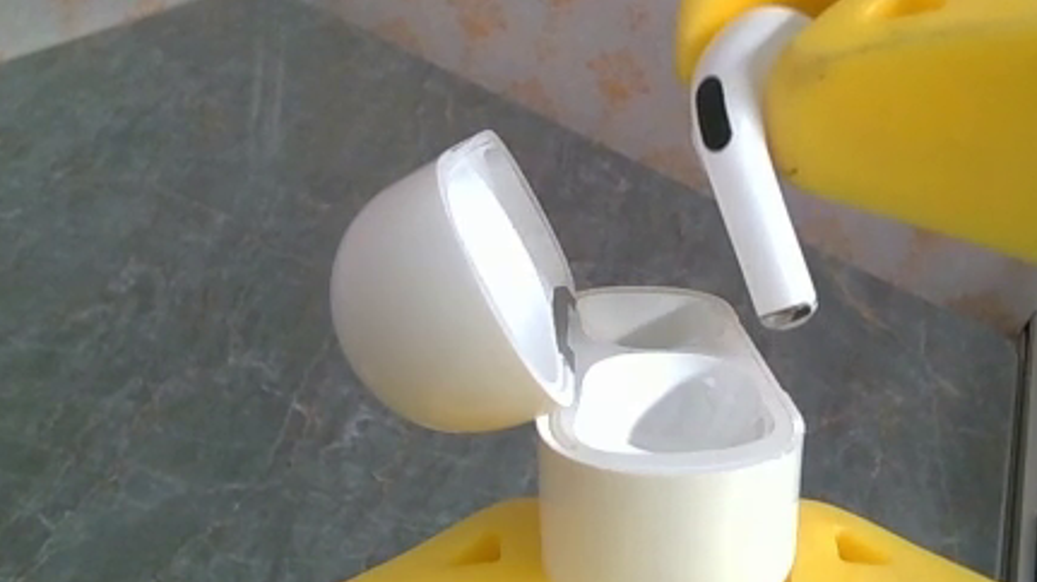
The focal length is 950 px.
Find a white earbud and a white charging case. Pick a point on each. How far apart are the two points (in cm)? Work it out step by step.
White earbud: pixel (744, 176), depth ≈ 9.1 cm
White charging case: pixel (667, 559), depth ≈ 6.6 cm
Offset in the image plane ≈ 2.9 cm
Depth offset = 9.1 - 6.6 = 2.5 cm
Total distance = sqrt(offset in the image plane^2 + depth offset^2) = sqrt(2.9^2 + 2.5^2) = 3.8 cm
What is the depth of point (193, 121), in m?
0.64
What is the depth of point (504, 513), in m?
0.09
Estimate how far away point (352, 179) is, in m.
0.64
